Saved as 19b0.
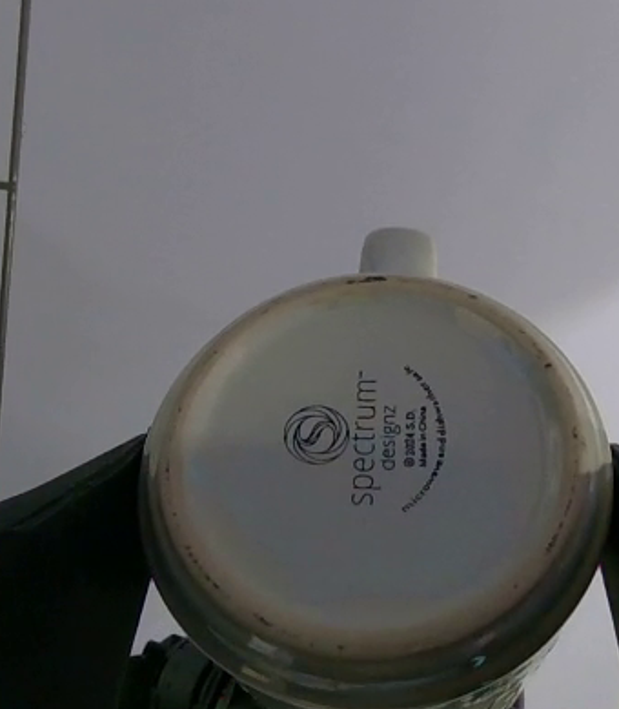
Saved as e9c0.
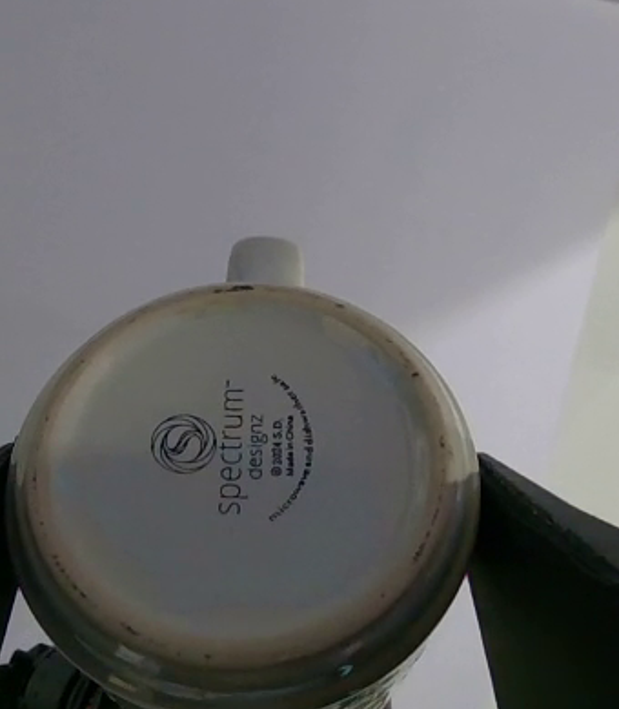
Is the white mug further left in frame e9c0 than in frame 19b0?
yes
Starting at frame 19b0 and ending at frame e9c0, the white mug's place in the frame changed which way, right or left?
left
